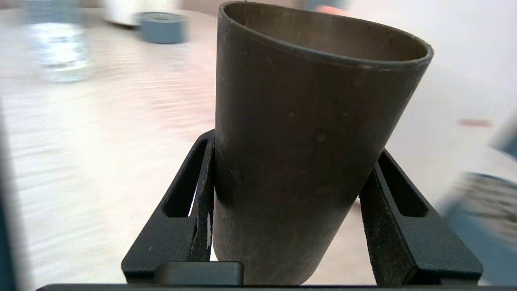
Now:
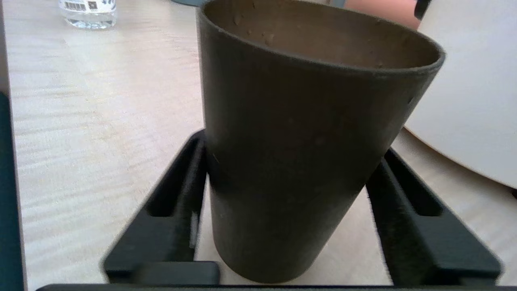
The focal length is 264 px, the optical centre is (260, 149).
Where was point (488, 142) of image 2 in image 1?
hidden
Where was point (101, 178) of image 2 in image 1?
[75, 223]
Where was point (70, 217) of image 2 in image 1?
[53, 255]
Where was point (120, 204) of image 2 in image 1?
[89, 243]
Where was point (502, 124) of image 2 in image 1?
hidden
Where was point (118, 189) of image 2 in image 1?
[87, 231]
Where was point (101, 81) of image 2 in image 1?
[75, 136]
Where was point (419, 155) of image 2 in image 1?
hidden
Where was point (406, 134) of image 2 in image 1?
hidden
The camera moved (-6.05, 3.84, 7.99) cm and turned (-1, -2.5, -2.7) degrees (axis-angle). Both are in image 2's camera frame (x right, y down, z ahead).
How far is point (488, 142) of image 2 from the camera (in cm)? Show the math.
Match in image 1: hidden, so can't triangulate
Estimated depth ≈ 21.5 cm
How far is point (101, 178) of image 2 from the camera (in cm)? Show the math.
Match in image 1: (75, 223)
Lens distortion: small
Corrected for the turn = (75, 223) rotated by (1, 2.5, 2.7) degrees = (89, 208)
Parallax in y = 208 - 178 = 30 px
Pixels from centre = 208 - 149 = 59 px
Depth = (focal length × move down - pixels from centre × move ahead) / parallax = (264 × 3.84 - 59 × 7.99) / 30 = (1013.76 - 471.41) / 30 = 542.35 / 30 = 18.1 cm
